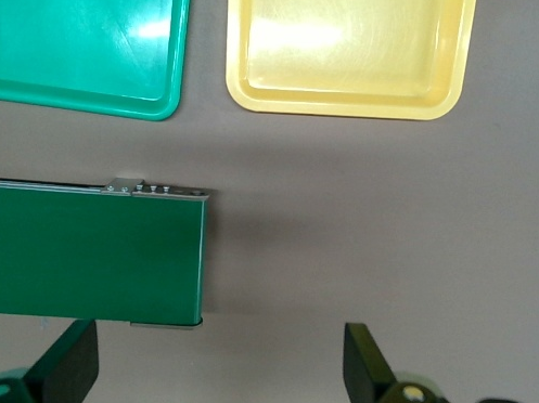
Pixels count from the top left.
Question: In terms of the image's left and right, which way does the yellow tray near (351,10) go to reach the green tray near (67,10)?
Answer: left

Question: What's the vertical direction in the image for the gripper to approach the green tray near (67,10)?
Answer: up

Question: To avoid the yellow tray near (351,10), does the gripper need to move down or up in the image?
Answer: down

